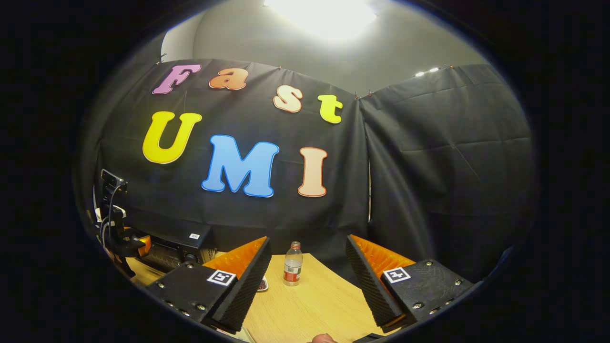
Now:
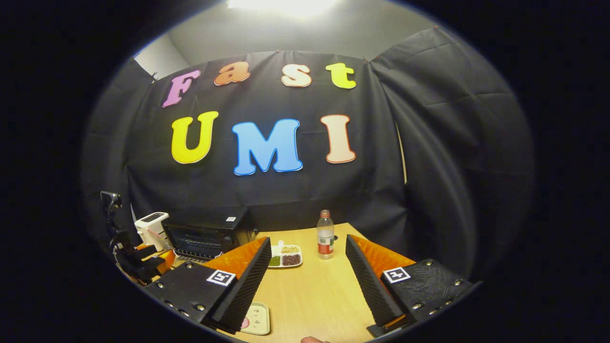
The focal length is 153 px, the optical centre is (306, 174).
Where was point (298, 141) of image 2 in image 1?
[274, 168]
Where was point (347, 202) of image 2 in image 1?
[311, 234]
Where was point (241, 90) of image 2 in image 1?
[232, 100]
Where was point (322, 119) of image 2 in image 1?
[301, 150]
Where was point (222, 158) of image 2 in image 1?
[193, 167]
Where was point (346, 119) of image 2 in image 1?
[324, 154]
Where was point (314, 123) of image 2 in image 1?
[293, 152]
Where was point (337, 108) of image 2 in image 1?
[318, 141]
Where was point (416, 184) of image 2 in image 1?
[380, 223]
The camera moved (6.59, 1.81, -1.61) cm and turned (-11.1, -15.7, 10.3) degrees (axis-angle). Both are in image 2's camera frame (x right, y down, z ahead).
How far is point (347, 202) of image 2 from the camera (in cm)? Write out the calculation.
In image 1: (311, 234)
Lens distortion: too large to triangulate
Depth by eye ≈ 79.5 cm
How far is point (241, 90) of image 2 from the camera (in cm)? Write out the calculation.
In image 1: (232, 100)
Lens distortion: too large to triangulate
Depth by eye ≈ 69.7 cm
